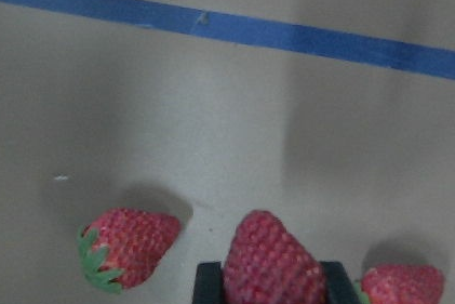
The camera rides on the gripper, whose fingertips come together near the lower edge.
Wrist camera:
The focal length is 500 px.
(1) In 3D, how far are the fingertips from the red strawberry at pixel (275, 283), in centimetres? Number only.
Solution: 3.4
